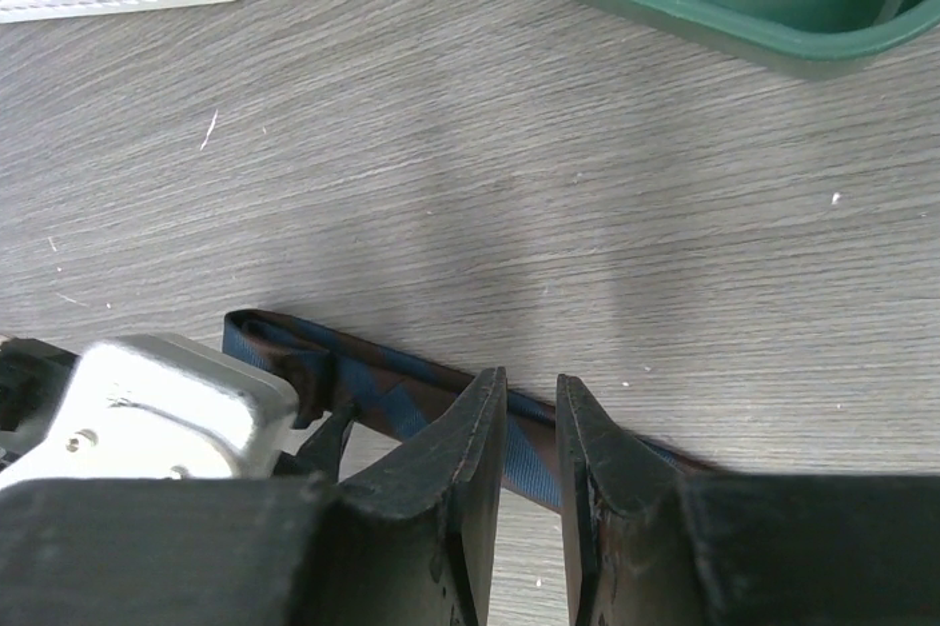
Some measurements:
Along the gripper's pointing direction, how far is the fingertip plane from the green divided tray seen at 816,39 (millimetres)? 38 millimetres
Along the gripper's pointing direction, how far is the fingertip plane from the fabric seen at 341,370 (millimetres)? 84 millimetres
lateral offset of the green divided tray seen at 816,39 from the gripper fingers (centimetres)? right: 6.0 centimetres
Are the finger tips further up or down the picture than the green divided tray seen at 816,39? down
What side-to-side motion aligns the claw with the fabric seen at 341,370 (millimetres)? left: 97 millimetres
